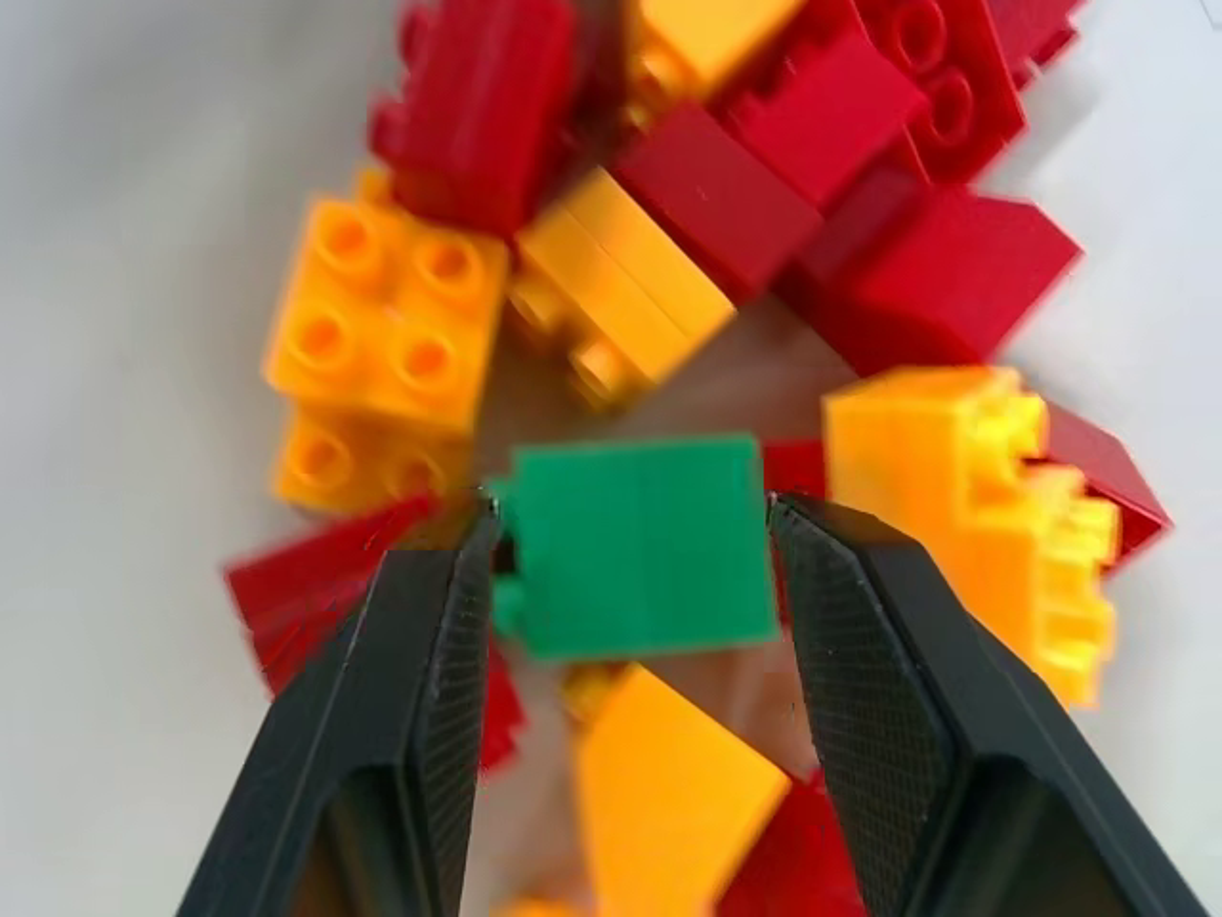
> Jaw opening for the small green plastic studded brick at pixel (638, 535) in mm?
Best guess: 36 millimetres.
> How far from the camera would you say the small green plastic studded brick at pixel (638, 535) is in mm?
Somewhere near 106 millimetres.
